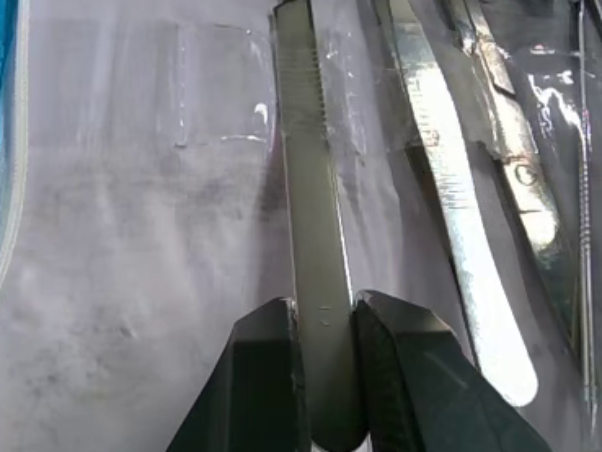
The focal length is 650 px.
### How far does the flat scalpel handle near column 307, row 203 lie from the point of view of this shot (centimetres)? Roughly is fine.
The depth is 12 centimetres.

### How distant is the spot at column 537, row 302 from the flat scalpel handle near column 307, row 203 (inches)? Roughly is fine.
Just about 2 inches.

